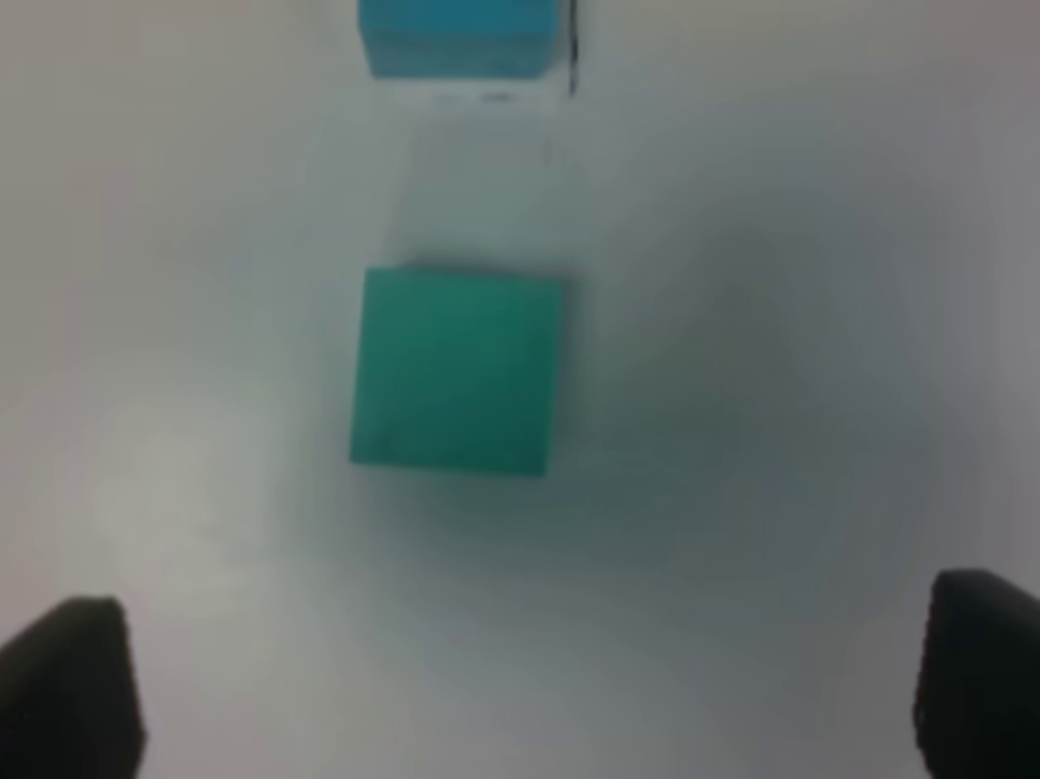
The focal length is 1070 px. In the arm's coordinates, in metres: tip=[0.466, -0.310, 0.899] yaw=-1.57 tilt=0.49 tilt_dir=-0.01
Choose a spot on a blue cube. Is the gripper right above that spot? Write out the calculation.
Blue cube: at (447, 9)
Spot straight below the gripper: (467, 544)
Gap right in the image ≈ -0.006 m
Gap up in the image ≈ 0.114 m
Image right, in the arm's axes = (cos(yaw), sin(yaw)) = (cos(-1.57), sin(-1.57)) = (0.001, -1.000)
Image up, in the arm's axes = (-sin(yaw), cos(yaw)) = (1.000, 0.001)
Move = gap right × image right + gap up × image up = -0.006 × (0.001, -1.000) + 0.114 × (1.000, 0.001) = (0.114, 0.006) m
Goal = tip + move = (0.466, -0.310) + (0.114, 0.006) = (0.580, -0.304) m
Length of the move = √(0.114² + 0.006²) = 0.114 m
Lined up (within 0.02 m)? 0.114 ≥ 0.02, so no
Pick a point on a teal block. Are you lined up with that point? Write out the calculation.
Teal block: at (460, 349)
Spot straight below the gripper: (467, 544)
Gap right in the image ≈ -0.003 m
Gap up in the image ≈ 0.043 m
Image right, in the arm's axes = (cos(yaw), sin(yaw)) = (cos(-1.57), sin(-1.57)) = (0.001, -1.000)
Image up, in the arm's axes = (-sin(yaw), cos(yaw)) = (1.000, 0.001)
Move = gap right × image right + gap up × image up = -0.003 × (0.001, -1.000) + 0.043 × (1.000, 0.001) = (0.043, 0.003) m
Goal = tip + move = (0.466, -0.310) + (0.043, 0.003) = (0.509, -0.307) m
Length of the move = √(0.043² + 0.003²) = 0.043 m
Lined up (within 0.02 m)? 0.043 ≥ 0.02, so no
